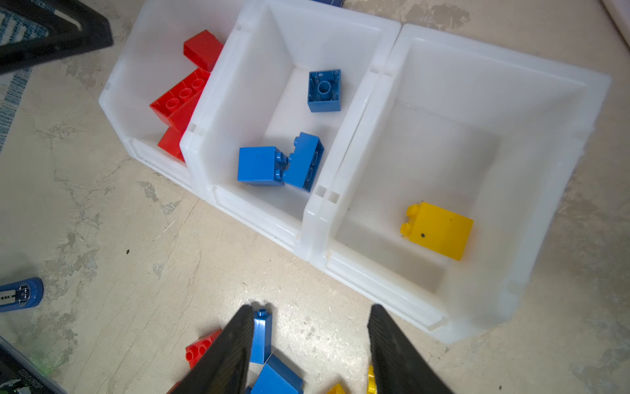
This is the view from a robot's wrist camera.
how should u move the fingers to reach the blue brick near (305, 159) (side, height, depth)
(in mm) A rough figure will do.
3 millimeters to the left; 21 millimeters up; 137 millimeters forward
What is the separation between the fingertips and the small blue lego near (325, 81)? (in mm) A rough figure will do.
About 200 millimeters
quick check: the yellow lego near (436, 229) left or right of the tool tip
Right
Along the hand's own axes, what displacement gets it to the red lego near (202, 48)? (in mm) A rough figure will do.
113 millimeters to the left; 111 millimeters up; 215 millimeters forward
Along the gripper's pointing direction, how far is the fingertip plane from the yellow lego near (436, 229)? (in mm) A rough figure will do.
About 81 millimeters
